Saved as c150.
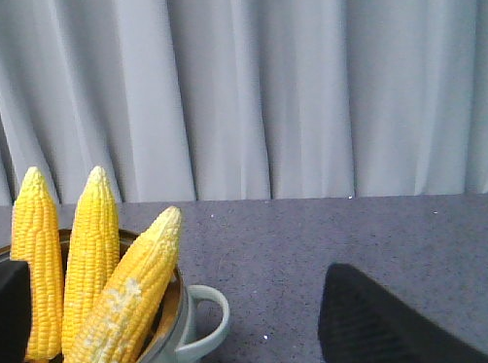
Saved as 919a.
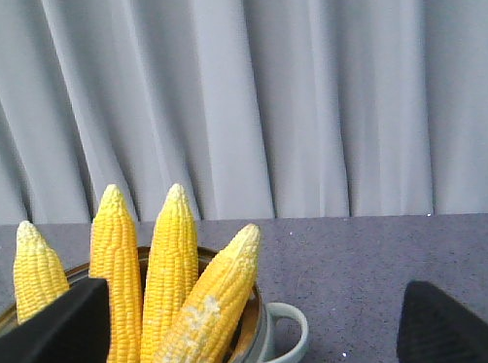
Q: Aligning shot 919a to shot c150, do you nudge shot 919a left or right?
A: left
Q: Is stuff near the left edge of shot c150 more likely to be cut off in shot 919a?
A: no
